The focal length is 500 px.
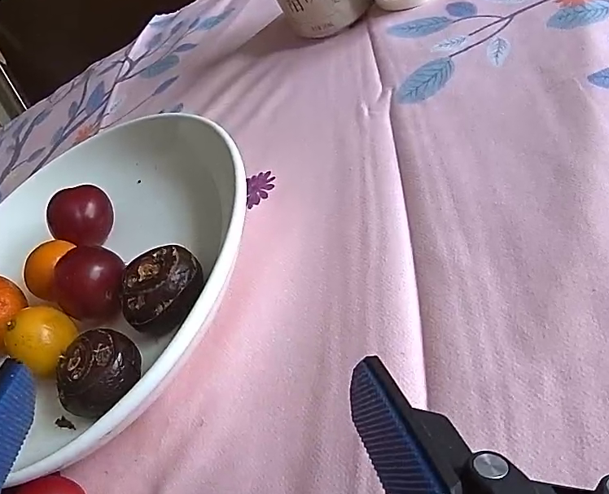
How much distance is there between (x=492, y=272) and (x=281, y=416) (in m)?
0.094

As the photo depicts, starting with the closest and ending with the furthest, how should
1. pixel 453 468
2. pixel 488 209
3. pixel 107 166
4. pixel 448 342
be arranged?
pixel 453 468 → pixel 448 342 → pixel 488 209 → pixel 107 166

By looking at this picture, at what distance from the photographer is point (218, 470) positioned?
0.570ft

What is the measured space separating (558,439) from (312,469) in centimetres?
8.3

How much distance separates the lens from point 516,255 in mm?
178

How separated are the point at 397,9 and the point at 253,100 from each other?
0.417ft

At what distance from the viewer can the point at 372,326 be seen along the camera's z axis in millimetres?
187

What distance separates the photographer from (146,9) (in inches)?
40.26

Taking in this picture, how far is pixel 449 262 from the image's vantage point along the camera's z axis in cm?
19.0

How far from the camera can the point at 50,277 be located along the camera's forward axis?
244 mm

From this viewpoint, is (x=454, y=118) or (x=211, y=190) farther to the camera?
(x=211, y=190)

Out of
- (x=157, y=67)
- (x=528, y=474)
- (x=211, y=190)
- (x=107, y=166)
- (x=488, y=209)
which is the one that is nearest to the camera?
(x=528, y=474)

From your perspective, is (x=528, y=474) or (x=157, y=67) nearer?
(x=528, y=474)

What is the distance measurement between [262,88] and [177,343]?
22.5 cm

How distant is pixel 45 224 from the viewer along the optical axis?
0.328m

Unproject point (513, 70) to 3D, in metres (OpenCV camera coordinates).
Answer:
(0.112, -0.088, 0.234)

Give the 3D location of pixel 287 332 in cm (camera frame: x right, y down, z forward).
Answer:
(-0.6, 3.5, 20.4)

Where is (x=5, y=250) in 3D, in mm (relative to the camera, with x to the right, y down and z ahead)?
(-216, 3, 319)

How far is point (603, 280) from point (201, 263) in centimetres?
17.7

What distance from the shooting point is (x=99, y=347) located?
0.196 m

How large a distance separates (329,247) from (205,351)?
71mm

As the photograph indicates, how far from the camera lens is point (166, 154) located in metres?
0.306
